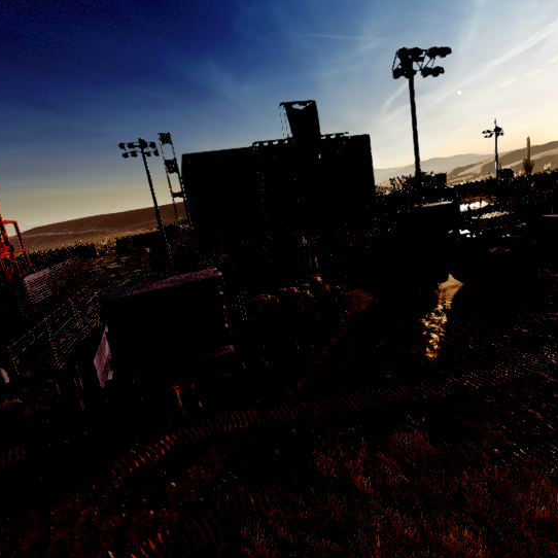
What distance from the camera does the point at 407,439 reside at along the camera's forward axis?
277 inches

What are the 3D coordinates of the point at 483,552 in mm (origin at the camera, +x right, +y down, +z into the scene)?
(2985, 3963, 4850)

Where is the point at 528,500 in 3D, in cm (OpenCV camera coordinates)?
(406, 358, 532)

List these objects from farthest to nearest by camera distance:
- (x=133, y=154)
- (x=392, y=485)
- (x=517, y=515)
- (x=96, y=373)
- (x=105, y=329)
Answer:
1. (x=133, y=154)
2. (x=105, y=329)
3. (x=96, y=373)
4. (x=392, y=485)
5. (x=517, y=515)

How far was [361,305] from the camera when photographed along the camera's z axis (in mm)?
15322

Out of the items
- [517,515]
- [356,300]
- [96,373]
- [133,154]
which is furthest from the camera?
[133,154]

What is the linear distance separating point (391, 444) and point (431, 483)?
103cm

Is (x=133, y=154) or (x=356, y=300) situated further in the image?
(x=133, y=154)

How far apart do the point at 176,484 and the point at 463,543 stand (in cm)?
546

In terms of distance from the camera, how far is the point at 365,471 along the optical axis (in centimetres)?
650

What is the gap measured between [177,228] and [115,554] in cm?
3359

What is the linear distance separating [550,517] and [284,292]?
36.5ft

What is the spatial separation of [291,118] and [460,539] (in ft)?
129

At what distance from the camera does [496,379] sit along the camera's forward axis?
8498mm

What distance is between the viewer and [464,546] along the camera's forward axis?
4.87 m

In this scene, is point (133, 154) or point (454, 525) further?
point (133, 154)

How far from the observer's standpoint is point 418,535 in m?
5.19

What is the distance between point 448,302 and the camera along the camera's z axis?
13935 millimetres

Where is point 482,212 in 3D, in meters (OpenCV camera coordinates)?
(28.41, -9.36, 44.00)

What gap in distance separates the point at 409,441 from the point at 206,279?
27.7ft

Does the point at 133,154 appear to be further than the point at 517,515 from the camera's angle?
Yes

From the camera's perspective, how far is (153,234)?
6280 cm

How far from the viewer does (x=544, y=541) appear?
4837mm
